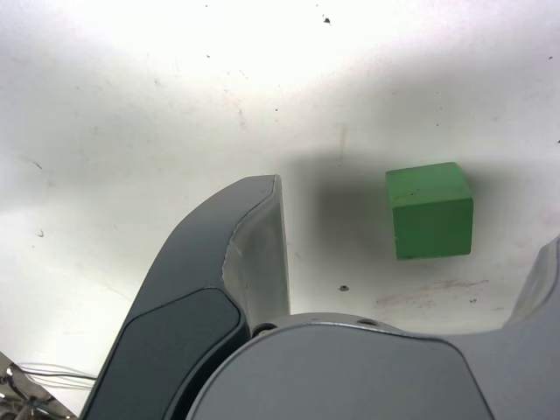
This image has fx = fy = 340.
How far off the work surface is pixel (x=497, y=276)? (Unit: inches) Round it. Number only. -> 0
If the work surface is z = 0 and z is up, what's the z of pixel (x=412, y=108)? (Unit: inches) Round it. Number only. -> 0
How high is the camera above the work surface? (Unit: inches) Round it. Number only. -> 8
